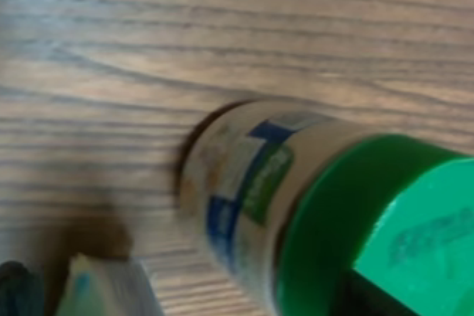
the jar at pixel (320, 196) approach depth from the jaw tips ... 0.023 metres
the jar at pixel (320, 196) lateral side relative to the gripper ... right
